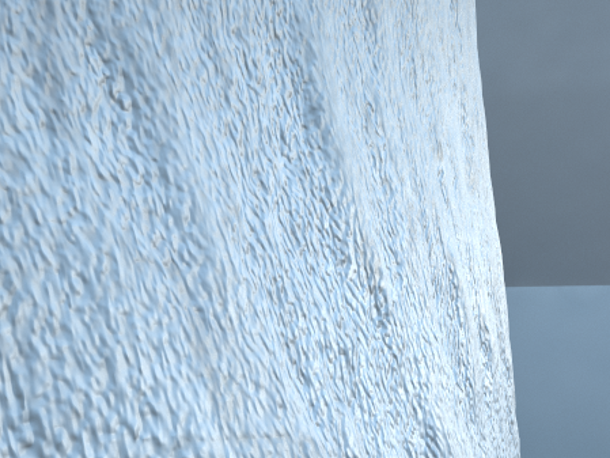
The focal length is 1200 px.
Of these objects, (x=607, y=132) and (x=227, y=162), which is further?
(x=607, y=132)

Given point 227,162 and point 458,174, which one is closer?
point 227,162

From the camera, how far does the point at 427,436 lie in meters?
0.32

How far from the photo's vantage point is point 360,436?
268 millimetres

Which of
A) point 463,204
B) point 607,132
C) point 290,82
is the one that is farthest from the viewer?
point 607,132

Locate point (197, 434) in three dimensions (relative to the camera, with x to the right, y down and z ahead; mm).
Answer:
(-18, 34, 197)

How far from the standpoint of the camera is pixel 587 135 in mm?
5330

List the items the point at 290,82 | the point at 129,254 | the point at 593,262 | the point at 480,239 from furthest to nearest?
the point at 593,262 > the point at 480,239 > the point at 290,82 > the point at 129,254

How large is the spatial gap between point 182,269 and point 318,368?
0.18 feet

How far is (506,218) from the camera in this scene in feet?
18.6

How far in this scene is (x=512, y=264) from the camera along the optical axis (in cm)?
582

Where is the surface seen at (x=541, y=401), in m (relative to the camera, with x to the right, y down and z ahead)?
(1.16, 0.85, 5.85)

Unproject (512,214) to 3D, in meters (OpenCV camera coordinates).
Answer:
(0.98, -0.07, 5.64)

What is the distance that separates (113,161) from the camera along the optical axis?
21cm

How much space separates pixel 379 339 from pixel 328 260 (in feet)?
0.10

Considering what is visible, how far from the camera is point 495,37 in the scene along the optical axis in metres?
5.09

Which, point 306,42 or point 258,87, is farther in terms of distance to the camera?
point 306,42

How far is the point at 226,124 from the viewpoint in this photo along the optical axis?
0.83ft

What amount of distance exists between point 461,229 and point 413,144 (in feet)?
0.21

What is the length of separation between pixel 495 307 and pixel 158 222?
305mm

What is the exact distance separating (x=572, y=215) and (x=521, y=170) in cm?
36

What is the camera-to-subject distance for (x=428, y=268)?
0.36 m

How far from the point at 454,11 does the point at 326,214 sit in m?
0.24
